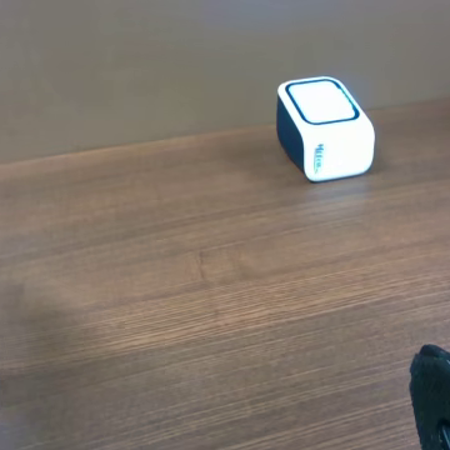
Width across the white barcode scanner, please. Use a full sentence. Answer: The real-world width of the white barcode scanner is close to 11 centimetres.
